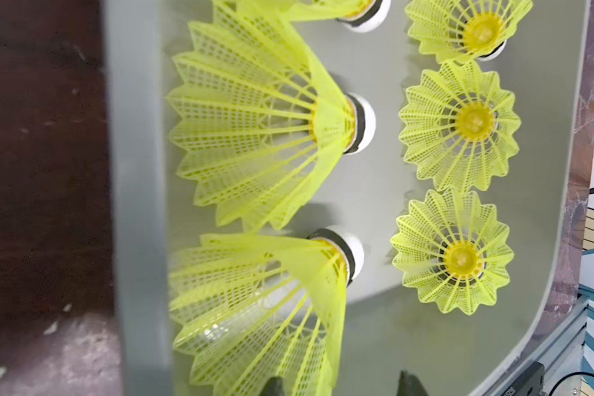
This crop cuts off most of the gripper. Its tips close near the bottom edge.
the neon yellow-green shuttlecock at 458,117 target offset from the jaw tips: 0.071 m right, 0.025 m up and 0.150 m forward
